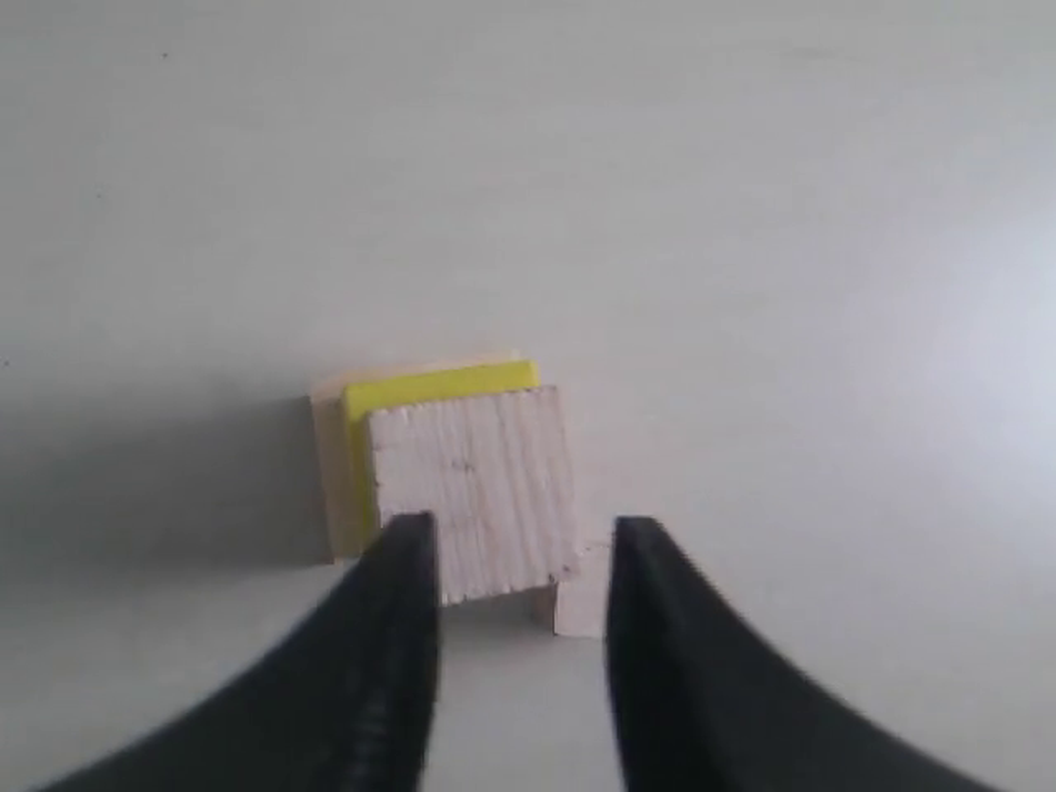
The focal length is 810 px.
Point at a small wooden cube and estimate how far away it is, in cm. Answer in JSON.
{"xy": [479, 461], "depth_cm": 19.8}
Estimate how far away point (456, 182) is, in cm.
39.8
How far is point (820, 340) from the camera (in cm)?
44.2
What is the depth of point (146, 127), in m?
0.364
